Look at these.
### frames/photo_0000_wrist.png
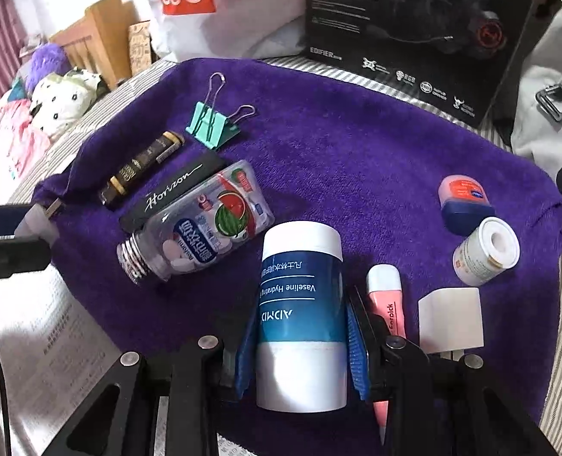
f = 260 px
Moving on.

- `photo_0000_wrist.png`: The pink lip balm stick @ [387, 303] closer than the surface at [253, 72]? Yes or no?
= yes
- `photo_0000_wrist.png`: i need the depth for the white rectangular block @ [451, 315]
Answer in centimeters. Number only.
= 9.0
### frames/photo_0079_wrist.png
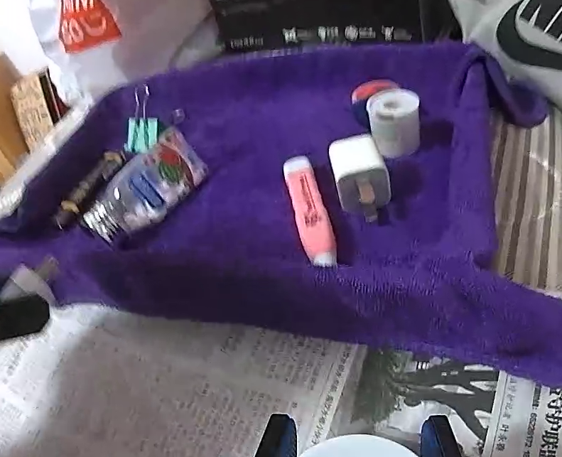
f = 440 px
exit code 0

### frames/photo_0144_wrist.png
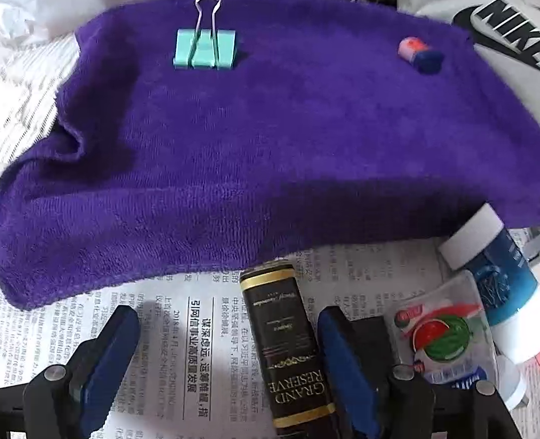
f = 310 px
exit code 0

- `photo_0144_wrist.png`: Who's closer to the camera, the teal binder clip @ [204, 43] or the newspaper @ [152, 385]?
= newspaper
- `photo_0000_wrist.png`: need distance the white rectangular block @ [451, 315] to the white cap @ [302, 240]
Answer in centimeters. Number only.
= 7.2
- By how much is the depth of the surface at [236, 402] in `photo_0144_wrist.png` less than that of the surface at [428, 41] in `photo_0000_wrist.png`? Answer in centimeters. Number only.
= 6.2
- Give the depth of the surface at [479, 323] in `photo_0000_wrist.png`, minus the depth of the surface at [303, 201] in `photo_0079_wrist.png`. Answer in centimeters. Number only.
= -14.2
